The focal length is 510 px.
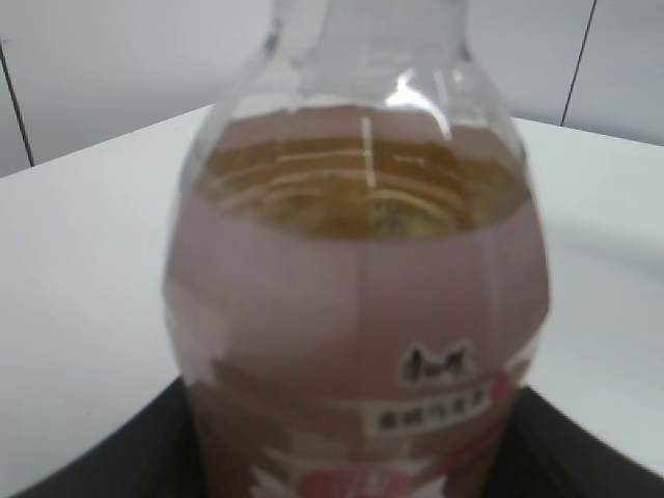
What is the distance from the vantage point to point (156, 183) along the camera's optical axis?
1.074ft

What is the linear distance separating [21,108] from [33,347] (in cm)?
29.2

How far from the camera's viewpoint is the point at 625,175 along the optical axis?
45.4 centimetres

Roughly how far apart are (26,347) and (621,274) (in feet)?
1.029

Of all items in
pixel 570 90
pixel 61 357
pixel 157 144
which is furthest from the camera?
pixel 570 90

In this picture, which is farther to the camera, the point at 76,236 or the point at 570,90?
the point at 570,90

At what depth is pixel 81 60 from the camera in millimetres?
438

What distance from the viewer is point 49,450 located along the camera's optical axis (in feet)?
0.530

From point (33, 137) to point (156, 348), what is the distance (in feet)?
1.020

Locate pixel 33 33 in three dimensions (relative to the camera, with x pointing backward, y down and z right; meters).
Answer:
(-0.400, -0.157, -0.235)

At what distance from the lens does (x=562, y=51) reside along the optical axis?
20.09 inches

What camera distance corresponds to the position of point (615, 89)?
511mm

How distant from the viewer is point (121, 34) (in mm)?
459

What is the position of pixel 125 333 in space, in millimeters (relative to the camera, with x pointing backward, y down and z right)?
(-211, 41, -87)

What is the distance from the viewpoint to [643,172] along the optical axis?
47.0 centimetres

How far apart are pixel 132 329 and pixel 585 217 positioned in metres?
0.310

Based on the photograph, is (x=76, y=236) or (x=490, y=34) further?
(x=490, y=34)

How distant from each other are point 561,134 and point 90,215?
17.62 inches

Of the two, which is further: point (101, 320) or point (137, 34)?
point (137, 34)

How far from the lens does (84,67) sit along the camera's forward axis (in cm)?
44.3

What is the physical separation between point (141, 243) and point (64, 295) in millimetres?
53

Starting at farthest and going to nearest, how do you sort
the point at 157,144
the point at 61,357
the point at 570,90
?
the point at 570,90, the point at 157,144, the point at 61,357

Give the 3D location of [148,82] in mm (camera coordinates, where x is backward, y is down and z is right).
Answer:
(-498, -148, -181)
